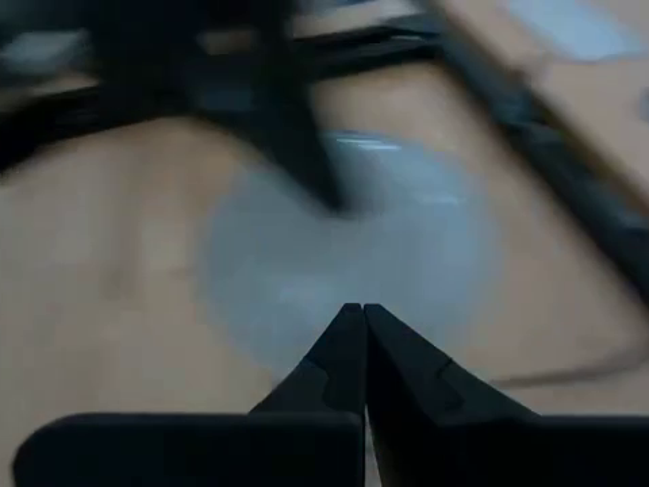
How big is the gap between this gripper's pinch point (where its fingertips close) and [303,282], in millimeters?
225

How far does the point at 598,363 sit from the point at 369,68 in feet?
1.30

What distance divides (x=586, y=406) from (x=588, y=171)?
0.20m

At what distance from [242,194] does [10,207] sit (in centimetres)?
23.6

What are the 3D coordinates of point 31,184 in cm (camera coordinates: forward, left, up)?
(44.8, 30.2, 6.1)

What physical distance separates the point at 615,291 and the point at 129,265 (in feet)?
1.20

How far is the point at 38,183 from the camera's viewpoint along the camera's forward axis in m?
0.45

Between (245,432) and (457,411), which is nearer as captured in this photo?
(245,432)

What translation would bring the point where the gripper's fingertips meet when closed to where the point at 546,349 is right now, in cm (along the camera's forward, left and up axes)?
(16.8, -13.1, -4.8)

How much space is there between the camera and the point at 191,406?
277 millimetres

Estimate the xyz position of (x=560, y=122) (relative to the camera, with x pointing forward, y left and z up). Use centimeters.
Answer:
(43.5, -23.2, 11.9)

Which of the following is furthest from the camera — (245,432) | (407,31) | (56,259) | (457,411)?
(407,31)

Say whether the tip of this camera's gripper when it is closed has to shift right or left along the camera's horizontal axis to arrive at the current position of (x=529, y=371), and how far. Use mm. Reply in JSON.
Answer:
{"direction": "right", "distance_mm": 116}

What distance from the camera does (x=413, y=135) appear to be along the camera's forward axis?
0.44 meters

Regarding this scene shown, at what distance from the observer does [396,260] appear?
33.7 centimetres

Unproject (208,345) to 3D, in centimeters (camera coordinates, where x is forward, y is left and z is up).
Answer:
(30.5, 8.0, -7.1)

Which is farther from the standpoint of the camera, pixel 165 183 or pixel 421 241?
pixel 165 183

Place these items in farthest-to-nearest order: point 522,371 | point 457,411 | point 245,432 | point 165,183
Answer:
1. point 165,183
2. point 522,371
3. point 457,411
4. point 245,432

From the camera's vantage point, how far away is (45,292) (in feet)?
1.15

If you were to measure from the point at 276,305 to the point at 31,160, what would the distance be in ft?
1.15

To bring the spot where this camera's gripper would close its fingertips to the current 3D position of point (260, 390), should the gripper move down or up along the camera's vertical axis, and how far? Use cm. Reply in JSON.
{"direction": "down", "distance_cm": 7.4}

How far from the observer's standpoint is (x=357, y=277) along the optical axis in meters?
0.33

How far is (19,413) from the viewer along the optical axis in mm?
285

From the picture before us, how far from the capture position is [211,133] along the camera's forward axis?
474 millimetres

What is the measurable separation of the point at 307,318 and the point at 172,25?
0.670 ft

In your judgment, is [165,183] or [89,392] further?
[165,183]

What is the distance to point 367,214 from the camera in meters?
0.37
